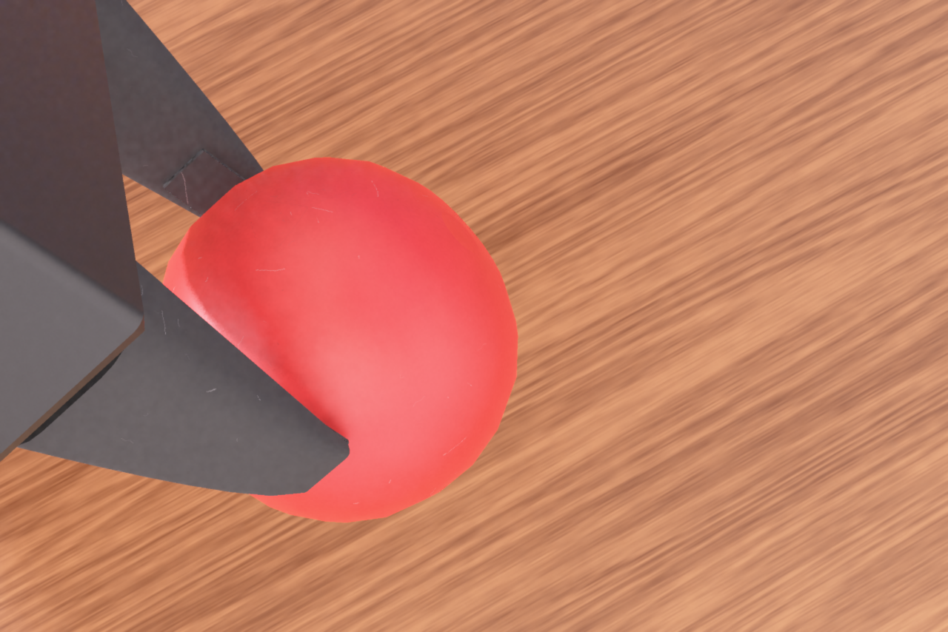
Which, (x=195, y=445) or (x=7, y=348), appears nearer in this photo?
(x=7, y=348)

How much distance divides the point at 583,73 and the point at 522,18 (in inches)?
2.30

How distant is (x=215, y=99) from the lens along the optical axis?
136.6 centimetres

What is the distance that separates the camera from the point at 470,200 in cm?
133.7

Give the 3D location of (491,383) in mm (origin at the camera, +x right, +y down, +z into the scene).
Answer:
(3, 13, 396)

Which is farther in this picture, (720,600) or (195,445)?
(720,600)

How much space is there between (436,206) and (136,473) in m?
0.092

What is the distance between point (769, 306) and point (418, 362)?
0.947 metres

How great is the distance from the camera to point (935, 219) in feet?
4.340

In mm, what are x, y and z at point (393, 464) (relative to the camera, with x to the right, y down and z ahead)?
(-15, 28, 388)

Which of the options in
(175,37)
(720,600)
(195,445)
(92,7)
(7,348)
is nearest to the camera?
(7,348)

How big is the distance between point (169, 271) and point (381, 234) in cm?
4.6

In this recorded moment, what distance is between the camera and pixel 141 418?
33.1cm

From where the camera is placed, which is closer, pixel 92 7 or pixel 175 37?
pixel 92 7

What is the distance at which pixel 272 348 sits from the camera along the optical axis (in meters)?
0.378

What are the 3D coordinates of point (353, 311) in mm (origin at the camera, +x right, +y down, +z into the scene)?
(-22, -1, 378)

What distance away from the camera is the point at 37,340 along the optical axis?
0.980 ft

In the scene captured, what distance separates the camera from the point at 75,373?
0.304m

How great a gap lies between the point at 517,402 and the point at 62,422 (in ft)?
3.189

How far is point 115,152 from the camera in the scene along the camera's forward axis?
13.17 inches

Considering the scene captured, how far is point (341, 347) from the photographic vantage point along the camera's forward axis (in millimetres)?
377

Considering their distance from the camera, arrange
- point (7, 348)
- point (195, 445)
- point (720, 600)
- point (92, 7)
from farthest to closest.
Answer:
point (720, 600) > point (92, 7) > point (195, 445) > point (7, 348)
